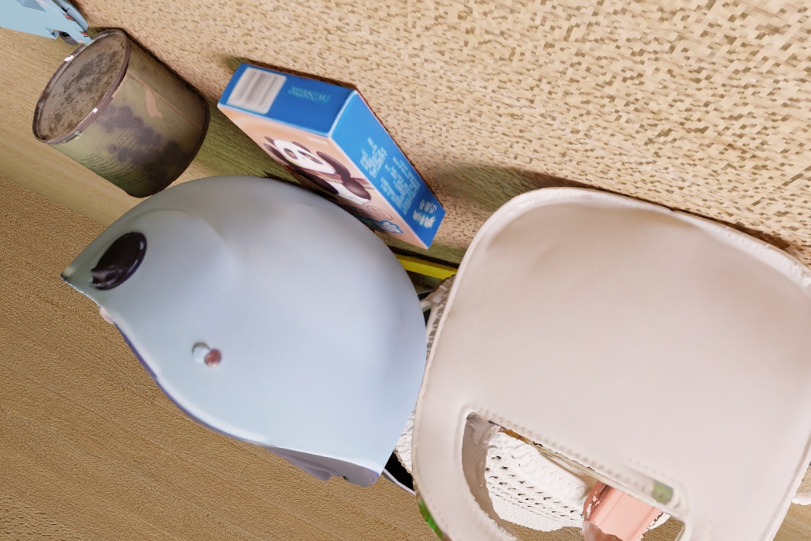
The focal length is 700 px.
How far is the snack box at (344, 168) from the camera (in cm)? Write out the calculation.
Endpoints: (229, 80), (444, 217)
Actual size ~ 16.3 cm
Size in the image = sqrt((444 - 229)**2 + (217 - 80)**2) = 255 px
Distance from the camera = focal length * actual size / size in the image = 700 * 16.3 / 255 = 44.7 cm
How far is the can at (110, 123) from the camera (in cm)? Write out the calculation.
Endpoints: (56, 69), (192, 160)
Actual size ~ 11.3 cm
Size in the image = sqrt((192 - 56)**2 + (160 - 69)**2) = 164 px
Distance from the camera = focal length * actual size / size in the image = 700 * 11.3 / 164 = 48.2 cm
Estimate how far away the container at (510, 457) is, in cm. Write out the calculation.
Endpoints: (418, 295), (639, 540)
Actual size ~ 26.7 cm
Size in the image = sqrt((639 - 418)**2 + (540 - 295)**2) = 330 px
Distance from the camera = focal length * actual size / size in the image = 700 * 26.7 / 330 = 56.6 cm
